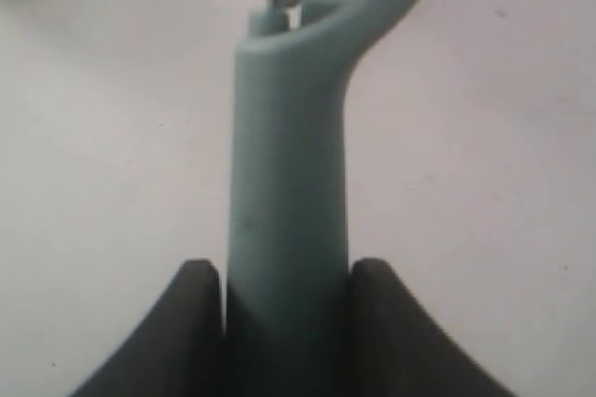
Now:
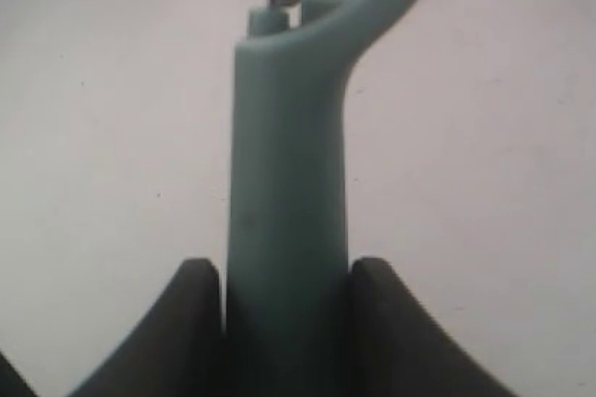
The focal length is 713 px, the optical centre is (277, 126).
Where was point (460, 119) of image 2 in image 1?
[395, 223]
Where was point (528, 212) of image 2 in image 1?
[485, 320]
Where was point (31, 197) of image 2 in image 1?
out of view
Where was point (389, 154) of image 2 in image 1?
hidden
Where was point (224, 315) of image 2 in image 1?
on the gripper
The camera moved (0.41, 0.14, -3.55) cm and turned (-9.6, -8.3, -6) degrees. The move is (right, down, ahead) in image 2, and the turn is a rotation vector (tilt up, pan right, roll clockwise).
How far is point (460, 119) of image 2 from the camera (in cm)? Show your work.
Match in image 1: (395, 223)
Lens distortion: small
With the camera's turn undone = (395, 223) rotated by (9.6, 8.3, 6) degrees = (498, 122)
Shift in x = 498 − 460 = 38 px
Pixels from centre = 498 − 277 = 221 px
Depth = (focal length × move right − pixels from centre × move ahead) / shift = (713 × 0.41 − 221 × (-3.55)) / 38 = (292.33 − (-784.55)) / 38 = 1076.88 / 38 = 28.3 cm
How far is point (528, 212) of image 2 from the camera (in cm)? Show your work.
Match in image 1: (485, 320)
Lens distortion: small
With the camera's turn undone = (485, 320) rotated by (9.6, 8.3, 6) degrees = (577, 229)
Shift in x = 577 − 528 = 49 px
Pixels from centre = 577 − 277 = 300 px
Depth = (focal length × move right − pixels from centre × move ahead) / shift = (713 × 0.41 − 300 × (-3.55)) / 49 = (292.33 − (-1065)) / 49 = 1357.33 / 49 = 27.7 cm
